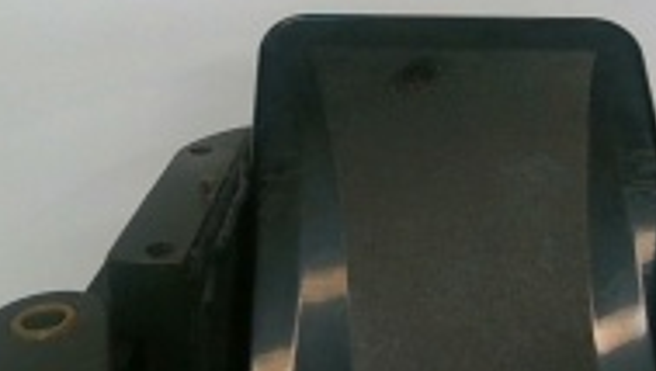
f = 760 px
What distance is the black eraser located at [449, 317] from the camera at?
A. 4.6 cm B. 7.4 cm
B
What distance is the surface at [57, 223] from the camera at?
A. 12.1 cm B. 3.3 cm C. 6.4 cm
A
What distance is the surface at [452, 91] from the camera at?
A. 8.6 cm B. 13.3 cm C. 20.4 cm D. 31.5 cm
A
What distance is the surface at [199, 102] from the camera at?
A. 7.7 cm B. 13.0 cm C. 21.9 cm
B
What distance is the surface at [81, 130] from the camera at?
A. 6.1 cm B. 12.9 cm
B
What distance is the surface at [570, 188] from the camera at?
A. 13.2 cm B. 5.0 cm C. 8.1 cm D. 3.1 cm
C
